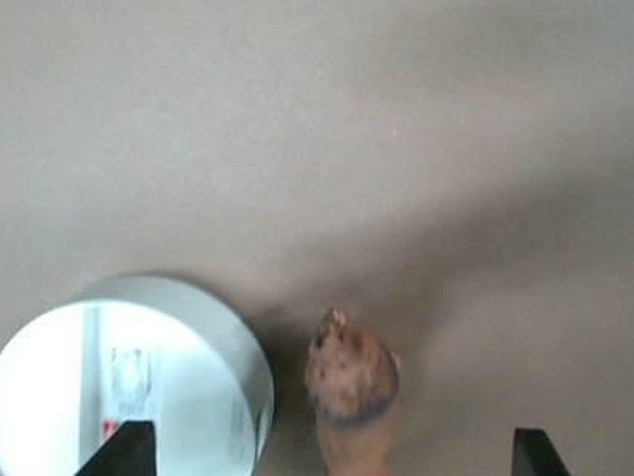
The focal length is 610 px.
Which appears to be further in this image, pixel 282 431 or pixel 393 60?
pixel 282 431

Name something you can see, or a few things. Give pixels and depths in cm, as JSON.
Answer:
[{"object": "white round disc", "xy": [193, 414], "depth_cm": 25.6}, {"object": "lion statue", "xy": [356, 421], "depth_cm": 20.5}]

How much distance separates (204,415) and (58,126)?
0.139 metres

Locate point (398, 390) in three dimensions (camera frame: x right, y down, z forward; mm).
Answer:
(38, 71, 280)

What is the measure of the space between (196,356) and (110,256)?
0.225 ft

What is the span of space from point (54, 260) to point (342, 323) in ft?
0.472

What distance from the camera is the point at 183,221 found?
27.4 cm

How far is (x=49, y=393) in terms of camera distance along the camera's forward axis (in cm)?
26.5

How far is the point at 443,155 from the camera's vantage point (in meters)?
0.251

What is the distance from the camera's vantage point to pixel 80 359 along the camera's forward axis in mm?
262

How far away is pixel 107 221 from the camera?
27.9cm

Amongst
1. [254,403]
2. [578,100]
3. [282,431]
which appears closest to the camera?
[578,100]

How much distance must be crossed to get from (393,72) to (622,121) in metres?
0.096

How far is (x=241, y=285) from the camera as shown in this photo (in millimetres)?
278

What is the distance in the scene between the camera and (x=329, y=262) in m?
0.269

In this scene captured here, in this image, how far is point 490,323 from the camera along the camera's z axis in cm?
26.5

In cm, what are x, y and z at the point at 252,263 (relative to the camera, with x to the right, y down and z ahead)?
(-2.8, 1.1, 27.5)

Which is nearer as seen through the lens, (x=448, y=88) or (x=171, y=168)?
(x=448, y=88)
